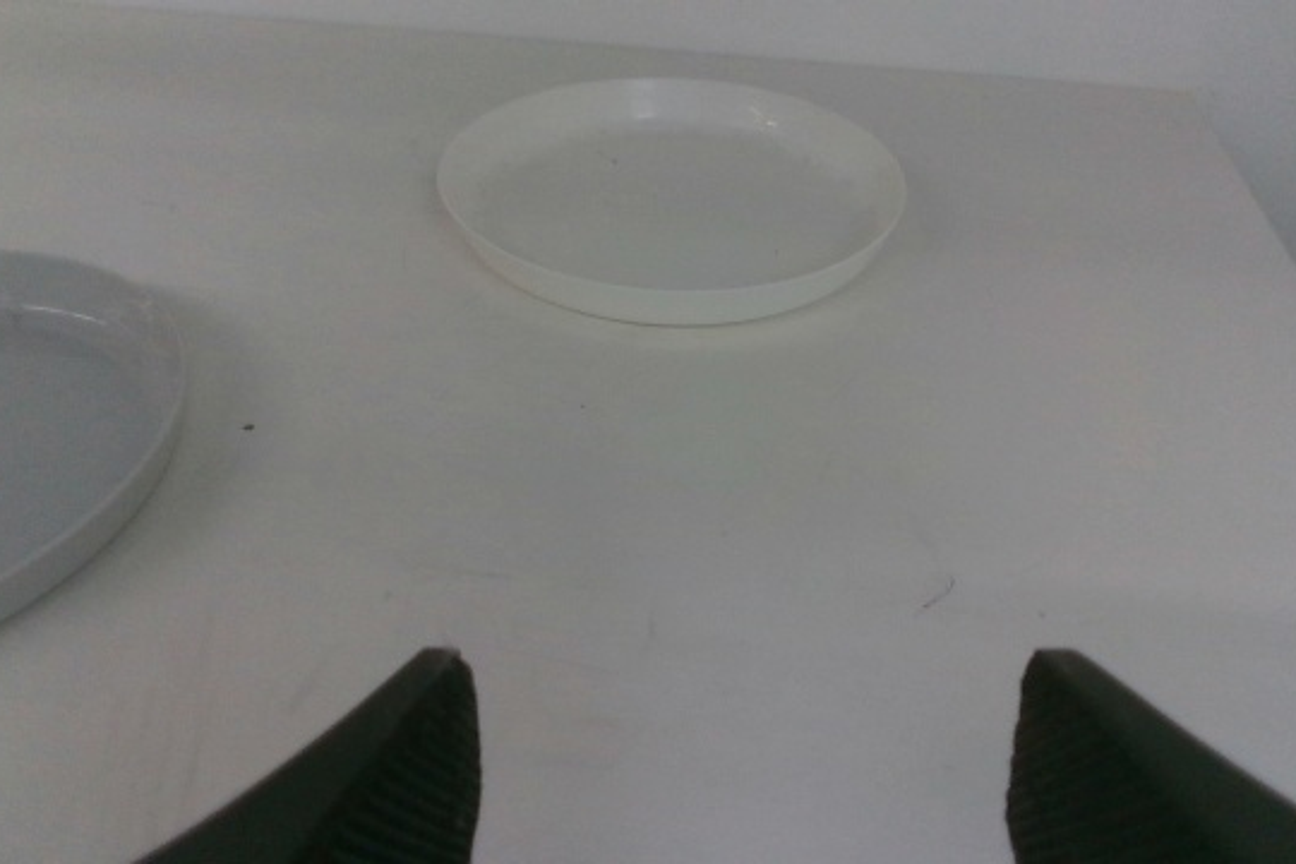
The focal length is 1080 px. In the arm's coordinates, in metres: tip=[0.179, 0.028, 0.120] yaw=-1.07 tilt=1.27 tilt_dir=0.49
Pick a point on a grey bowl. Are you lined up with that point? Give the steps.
Grey bowl: pixel (25, 435)
Going straight down, the gripper lands: below the picture
Gap right in the picture ≈ -0.207 m
Gap up in the picture ≈ 0.184 m
Picture right, in the arm's axes = (cos(yaw), sin(yaw)) = (cos(-1.07), sin(-1.07)) = (0.480, -0.877)
Picture up, in the arm's axes = (-sin(yaw), cos(yaw)) = (0.877, 0.480)
Move = gap right × picture right + gap up × picture up = -0.207 × (0.480, -0.877) + 0.184 × (0.877, 0.480) = (0.062, 0.270) m
Goal = tip + move = (0.179, 0.028) + (0.062, 0.270) = (0.241, 0.298) m
Distance to move = √(0.062² + 0.270²) = 0.277 m
Lined up (within 0.02 m)? 0.277 ≥ 0.02, so no
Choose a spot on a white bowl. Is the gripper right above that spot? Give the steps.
White bowl: pixel (673, 200)
Going straight down, the gripper lands: below the picture
Gap right in the picture ≈ -0.015 m
Gap up in the picture ≈ 0.347 m
Picture right, in the arm's axes = (cos(yaw), sin(yaw)) = (cos(-1.07), sin(-1.07)) = (0.480, -0.877)
Picture up, in the arm's axes = (-sin(yaw), cos(yaw)) = (0.877, 0.480)
Move = gap right × picture right + gap up × picture up = -0.015 × (0.480, -0.877) + 0.347 × (0.877, 0.480) = (0.297, 0.180) m
Goal = tip + move = (0.179, 0.028) + (0.297, 0.180) = (0.476, 0.208) m
Distance to move = √(0.297² + 0.180²) = 0.347 m
Lined up (within 0.02 m)? 0.347 ≥ 0.02, so no
